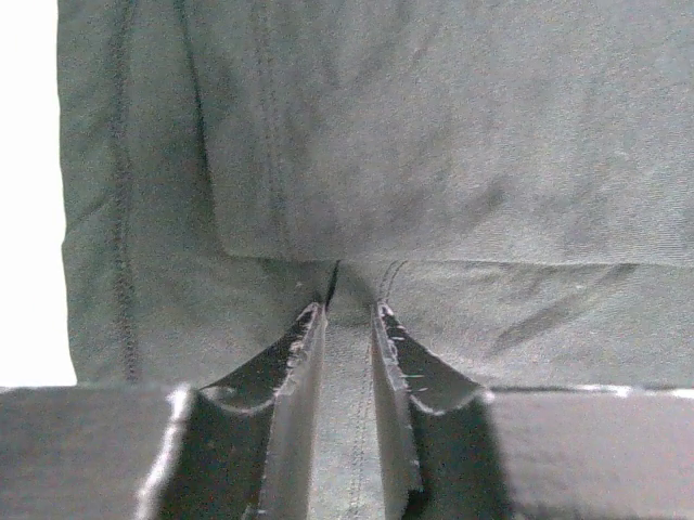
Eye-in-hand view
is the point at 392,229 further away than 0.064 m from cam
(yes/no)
yes
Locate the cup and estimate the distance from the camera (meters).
cup not found
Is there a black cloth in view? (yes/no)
yes
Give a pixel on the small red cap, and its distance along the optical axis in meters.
not in this picture
